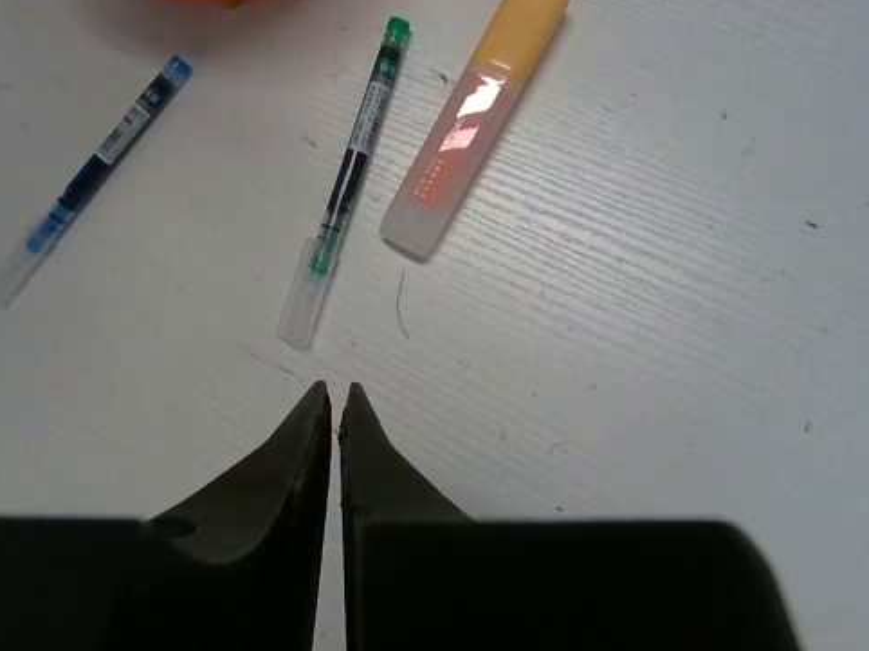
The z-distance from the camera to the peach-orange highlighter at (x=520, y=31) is 11 inches.
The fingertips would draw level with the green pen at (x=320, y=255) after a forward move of 5 inches.
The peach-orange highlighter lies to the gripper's right.
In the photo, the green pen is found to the left of the gripper.
